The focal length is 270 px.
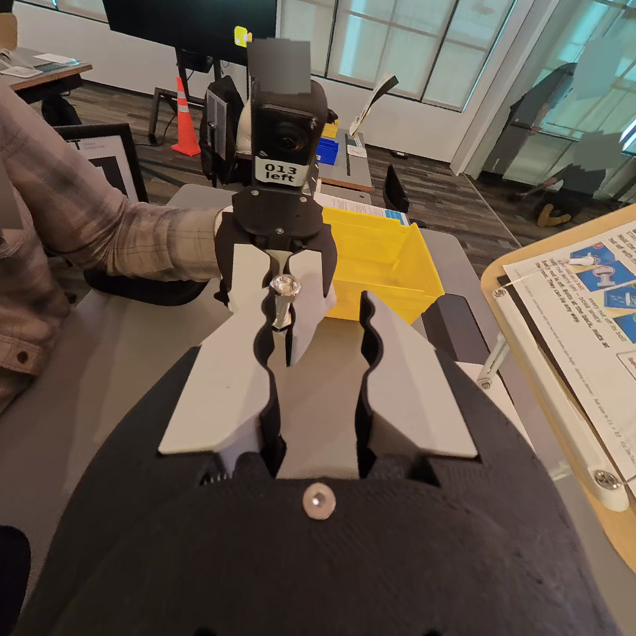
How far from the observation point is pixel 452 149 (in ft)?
15.292

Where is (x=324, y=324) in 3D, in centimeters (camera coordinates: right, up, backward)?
(1.1, -1.1, -46.9)

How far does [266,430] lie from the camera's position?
0.072 m

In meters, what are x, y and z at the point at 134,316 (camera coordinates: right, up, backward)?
(-0.281, 0.002, -0.410)

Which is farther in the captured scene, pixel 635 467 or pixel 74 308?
pixel 74 308

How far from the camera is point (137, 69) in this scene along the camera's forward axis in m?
3.791

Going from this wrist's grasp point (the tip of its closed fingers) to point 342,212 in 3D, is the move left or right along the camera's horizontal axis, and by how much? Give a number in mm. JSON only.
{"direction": "right", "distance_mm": 47}

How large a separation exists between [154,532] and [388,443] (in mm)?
51

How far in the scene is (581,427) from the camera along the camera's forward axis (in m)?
0.208

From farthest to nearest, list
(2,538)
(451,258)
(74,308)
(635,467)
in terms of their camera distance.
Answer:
(451,258), (74,308), (2,538), (635,467)

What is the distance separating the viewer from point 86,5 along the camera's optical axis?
11.215ft

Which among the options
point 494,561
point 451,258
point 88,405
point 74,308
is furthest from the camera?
point 451,258

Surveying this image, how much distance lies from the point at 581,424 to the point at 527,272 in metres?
0.184

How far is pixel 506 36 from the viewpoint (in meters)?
3.640

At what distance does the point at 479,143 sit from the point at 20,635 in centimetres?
587.2

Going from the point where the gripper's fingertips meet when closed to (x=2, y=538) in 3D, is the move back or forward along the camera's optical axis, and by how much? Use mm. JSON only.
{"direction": "forward", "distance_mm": 76}

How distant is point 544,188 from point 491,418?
243.91 inches

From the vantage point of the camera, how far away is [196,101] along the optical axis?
10.843ft

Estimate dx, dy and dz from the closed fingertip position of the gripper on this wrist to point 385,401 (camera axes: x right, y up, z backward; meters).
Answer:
(0.018, -0.038, 0.079)

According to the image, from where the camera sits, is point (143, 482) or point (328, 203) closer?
point (143, 482)

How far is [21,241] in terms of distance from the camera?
0.278 metres

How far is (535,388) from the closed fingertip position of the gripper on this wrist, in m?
0.248

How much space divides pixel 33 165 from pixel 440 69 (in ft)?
18.029

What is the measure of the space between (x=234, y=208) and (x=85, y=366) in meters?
0.313

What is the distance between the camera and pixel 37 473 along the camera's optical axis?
27.0cm

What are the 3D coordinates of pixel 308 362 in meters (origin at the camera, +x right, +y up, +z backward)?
(-0.014, -0.069, -0.412)

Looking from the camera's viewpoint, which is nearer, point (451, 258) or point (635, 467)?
point (635, 467)
